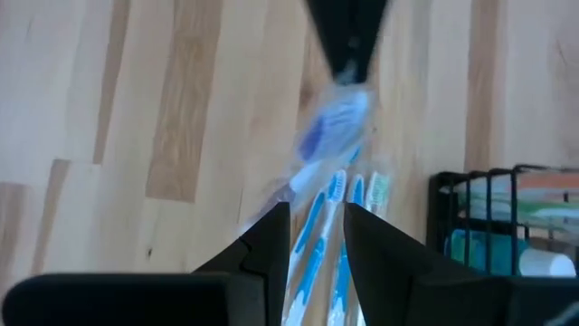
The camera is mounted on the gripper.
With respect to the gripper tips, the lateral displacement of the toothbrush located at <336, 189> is 3.5 cm right.
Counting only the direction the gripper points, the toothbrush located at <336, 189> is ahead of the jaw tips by 16.0 cm.
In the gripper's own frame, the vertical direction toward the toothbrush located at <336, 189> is down.
